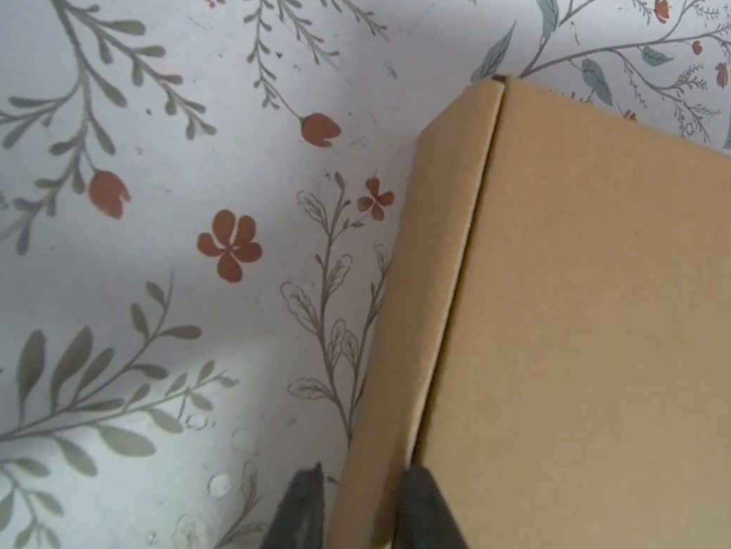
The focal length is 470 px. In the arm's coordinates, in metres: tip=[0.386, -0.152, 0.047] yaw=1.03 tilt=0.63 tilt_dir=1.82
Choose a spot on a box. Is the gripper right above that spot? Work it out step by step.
Box: at (685, 356)
Where the gripper would land: (367, 491)
Error right in the image ≈ 0.076 m
Error up in the image ≈ 0.020 m
Image right, in the arm's axes = (cos(yaw), sin(yaw)) = (cos(1.03), sin(1.03)) = (0.515, 0.857)
Image up, in the arm's axes = (-sin(yaw), cos(yaw)) = (-0.857, 0.515)
Move = error right × image right + error up × image up = 0.076 × (0.515, 0.857) + 0.020 × (-0.857, 0.515) = (0.022, 0.075) m
New position = tip + move = (0.386, -0.152) + (0.022, 0.075) = (0.408, -0.077) m
Distance to move = √(0.022² + 0.075²) = 0.078 m
Lined up (within 0.02 m)? 0.078 ≥ 0.02, so no
